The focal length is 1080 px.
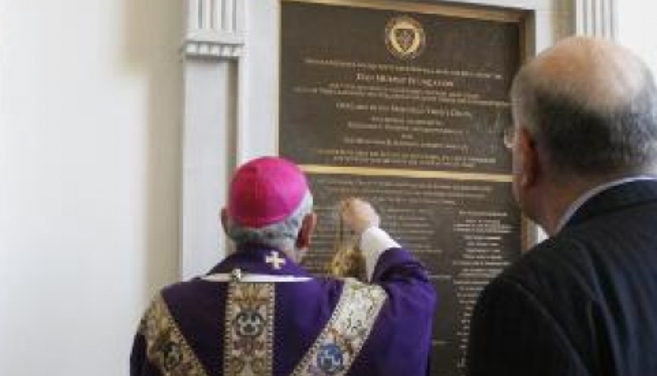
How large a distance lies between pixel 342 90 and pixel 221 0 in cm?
54

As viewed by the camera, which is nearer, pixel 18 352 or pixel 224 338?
pixel 224 338

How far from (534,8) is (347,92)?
2.73 ft

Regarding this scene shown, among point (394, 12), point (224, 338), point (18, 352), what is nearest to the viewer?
point (224, 338)

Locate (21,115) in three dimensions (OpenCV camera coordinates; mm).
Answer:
(-969, -226, 3458)

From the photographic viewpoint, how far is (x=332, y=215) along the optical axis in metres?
3.74

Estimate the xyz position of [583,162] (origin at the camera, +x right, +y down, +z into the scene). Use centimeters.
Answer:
(37, -4, 157)

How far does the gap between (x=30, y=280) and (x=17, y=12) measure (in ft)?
2.79

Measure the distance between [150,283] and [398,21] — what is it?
1.30 meters

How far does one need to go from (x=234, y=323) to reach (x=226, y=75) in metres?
1.21

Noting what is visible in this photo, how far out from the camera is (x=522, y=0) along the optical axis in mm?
4096

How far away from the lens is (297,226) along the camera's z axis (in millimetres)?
2732

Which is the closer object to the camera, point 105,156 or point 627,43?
point 105,156

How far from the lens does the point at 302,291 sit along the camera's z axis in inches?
104

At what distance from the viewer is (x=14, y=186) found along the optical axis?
342cm

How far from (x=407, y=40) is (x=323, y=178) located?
623 mm

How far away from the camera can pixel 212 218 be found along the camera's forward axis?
11.6ft

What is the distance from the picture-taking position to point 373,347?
8.76 ft

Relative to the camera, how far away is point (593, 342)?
1.39 meters

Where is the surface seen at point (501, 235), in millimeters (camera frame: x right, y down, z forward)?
(638, 176, 3967)

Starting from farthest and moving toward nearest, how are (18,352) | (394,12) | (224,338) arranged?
(394,12), (18,352), (224,338)

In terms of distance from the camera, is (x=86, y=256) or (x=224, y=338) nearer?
(x=224, y=338)

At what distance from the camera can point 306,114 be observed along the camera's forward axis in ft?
12.3
